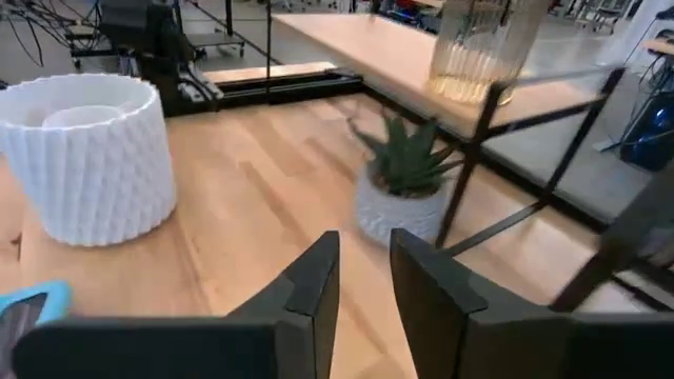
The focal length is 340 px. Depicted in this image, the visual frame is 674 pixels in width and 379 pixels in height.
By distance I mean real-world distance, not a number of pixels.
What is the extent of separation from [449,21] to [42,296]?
36.8cm

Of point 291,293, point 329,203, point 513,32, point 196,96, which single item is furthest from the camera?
point 196,96

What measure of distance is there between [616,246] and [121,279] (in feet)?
1.201

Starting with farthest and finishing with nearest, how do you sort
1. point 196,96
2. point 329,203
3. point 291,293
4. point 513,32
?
1. point 196,96
2. point 329,203
3. point 513,32
4. point 291,293

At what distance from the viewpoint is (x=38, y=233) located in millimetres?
314

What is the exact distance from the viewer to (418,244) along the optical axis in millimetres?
92

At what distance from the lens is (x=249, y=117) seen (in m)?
0.548

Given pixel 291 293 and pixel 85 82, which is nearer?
pixel 291 293

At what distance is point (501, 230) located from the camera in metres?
0.390

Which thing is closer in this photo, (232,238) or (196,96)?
(232,238)

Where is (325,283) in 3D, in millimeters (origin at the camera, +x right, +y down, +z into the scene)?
(-2, 19, 70)

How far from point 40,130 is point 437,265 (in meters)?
0.286

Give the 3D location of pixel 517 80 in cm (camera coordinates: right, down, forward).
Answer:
(13.4, -8.1, 24.9)

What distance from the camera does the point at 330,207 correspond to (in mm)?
389

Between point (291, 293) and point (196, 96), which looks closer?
point (291, 293)

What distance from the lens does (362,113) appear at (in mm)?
609

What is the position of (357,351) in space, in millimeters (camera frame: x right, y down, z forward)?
(16, 122, 258)

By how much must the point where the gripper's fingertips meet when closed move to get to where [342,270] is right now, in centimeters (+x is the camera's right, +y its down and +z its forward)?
(-0.4, 5.6, 21.0)

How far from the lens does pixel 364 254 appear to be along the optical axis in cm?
33.8

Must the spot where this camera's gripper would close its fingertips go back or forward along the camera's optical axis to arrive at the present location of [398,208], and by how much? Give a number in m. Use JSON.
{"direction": "forward", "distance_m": 0.197}

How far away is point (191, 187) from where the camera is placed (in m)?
0.391

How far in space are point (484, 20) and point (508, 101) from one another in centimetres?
7.6

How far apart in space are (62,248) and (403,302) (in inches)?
13.29

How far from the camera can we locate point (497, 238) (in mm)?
379

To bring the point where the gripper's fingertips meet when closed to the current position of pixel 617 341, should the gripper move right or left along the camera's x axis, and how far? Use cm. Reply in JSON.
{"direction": "right", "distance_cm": 1.8}

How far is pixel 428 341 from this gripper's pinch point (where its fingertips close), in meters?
0.038

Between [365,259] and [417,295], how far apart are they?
25.5 cm
